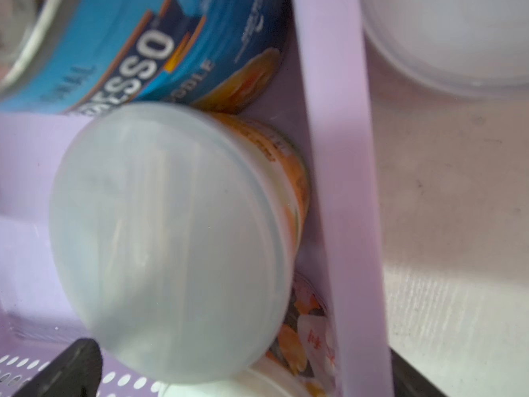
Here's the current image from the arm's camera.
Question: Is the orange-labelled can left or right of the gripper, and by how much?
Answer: 1.8 centimeters left

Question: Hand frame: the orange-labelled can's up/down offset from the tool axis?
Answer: 4.9 centimeters up

